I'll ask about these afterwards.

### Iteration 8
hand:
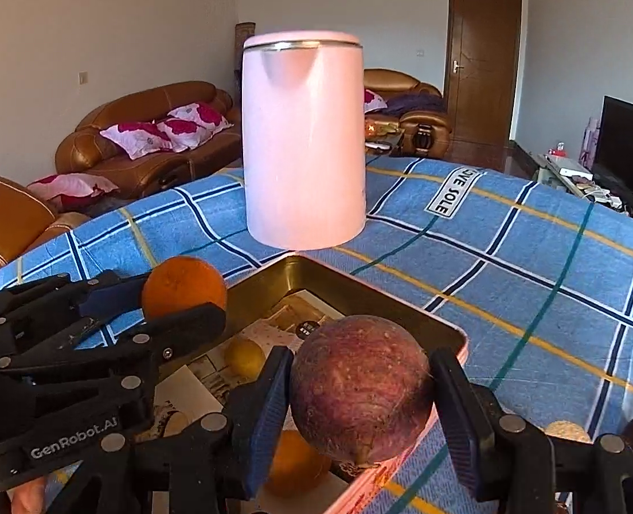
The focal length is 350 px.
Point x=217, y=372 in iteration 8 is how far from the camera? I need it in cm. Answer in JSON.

{"value_cm": 22.6}

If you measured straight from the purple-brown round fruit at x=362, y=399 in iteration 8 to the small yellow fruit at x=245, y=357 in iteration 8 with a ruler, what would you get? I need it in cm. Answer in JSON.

{"value_cm": 13.9}


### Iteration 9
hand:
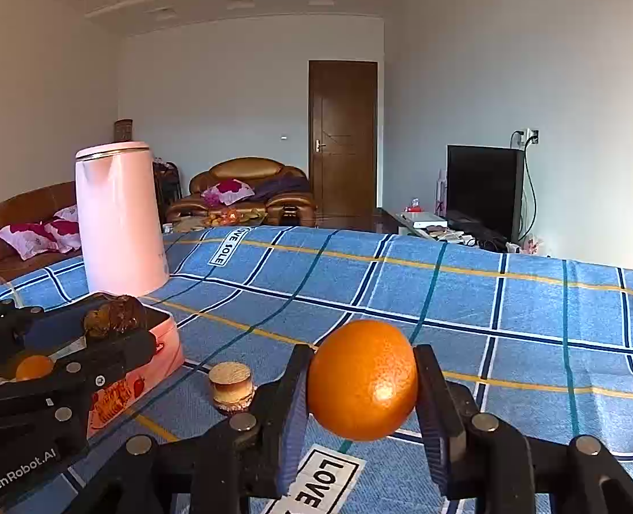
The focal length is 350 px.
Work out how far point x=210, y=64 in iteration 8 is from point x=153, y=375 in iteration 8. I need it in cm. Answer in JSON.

{"value_cm": 414.5}


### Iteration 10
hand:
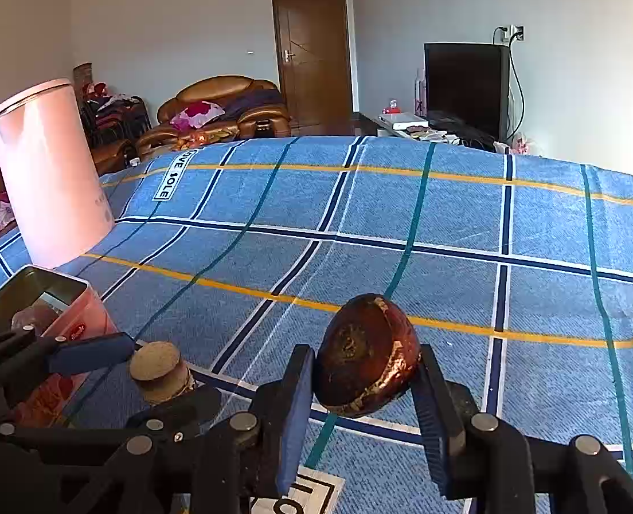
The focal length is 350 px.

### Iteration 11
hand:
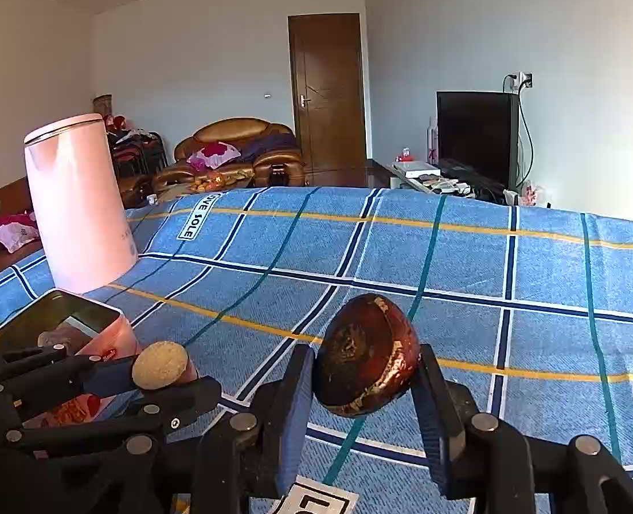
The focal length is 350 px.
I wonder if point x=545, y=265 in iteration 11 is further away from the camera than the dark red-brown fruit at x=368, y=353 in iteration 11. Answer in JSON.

{"value": true}


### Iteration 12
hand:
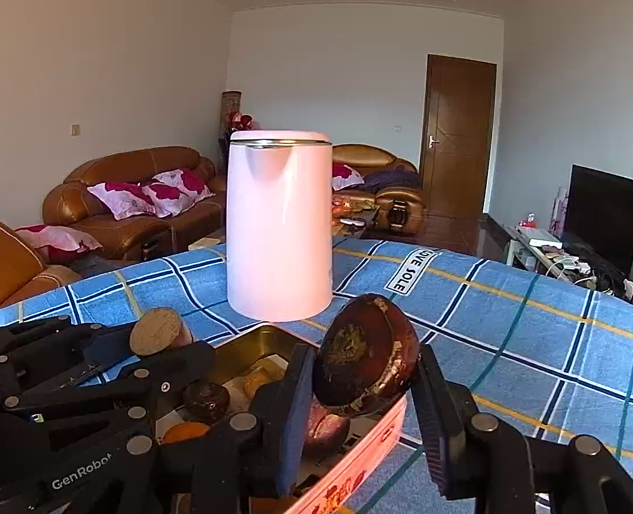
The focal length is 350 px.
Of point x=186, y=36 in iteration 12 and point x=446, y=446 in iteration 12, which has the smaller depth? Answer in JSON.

{"value": "point x=446, y=446 in iteration 12"}

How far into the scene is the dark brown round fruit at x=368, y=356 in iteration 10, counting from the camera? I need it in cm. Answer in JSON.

{"value_cm": 10.3}

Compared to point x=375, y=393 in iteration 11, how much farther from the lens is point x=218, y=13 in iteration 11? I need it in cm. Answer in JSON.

{"value_cm": 329.3}

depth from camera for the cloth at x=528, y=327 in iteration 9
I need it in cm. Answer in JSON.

{"value_cm": 30.9}

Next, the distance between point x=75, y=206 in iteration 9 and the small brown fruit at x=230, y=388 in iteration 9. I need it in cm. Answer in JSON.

{"value_cm": 325.1}

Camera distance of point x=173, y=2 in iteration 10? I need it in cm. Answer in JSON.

{"value_cm": 304.9}

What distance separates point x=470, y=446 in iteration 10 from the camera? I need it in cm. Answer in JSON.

{"value_cm": 6.5}

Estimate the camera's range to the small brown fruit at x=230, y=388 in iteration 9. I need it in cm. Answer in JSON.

{"value_cm": 23.6}

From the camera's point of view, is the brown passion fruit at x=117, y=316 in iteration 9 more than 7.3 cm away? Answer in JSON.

{"value": true}

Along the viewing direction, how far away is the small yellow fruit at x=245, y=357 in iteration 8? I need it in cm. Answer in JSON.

{"value_cm": 21.3}

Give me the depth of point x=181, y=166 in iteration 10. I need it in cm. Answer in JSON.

{"value_cm": 42.7}

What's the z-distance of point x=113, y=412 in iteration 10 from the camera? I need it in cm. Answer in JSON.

{"value_cm": 17.6}

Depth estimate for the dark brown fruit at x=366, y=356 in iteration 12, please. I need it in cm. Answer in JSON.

{"value_cm": 10.2}

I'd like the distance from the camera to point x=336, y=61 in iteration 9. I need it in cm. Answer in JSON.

{"value_cm": 398.6}

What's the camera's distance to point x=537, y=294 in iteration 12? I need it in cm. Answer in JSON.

{"value_cm": 35.6}

